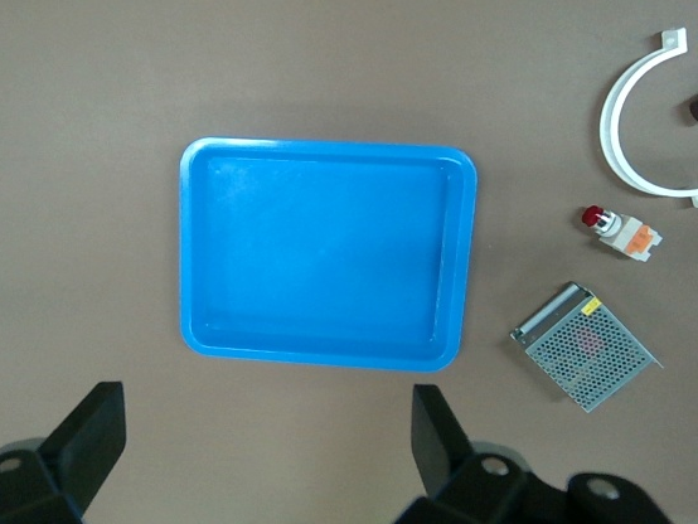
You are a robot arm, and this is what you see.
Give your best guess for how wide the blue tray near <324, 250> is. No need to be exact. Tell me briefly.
33 cm or so.
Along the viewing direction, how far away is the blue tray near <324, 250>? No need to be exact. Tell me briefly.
59 cm, roughly.
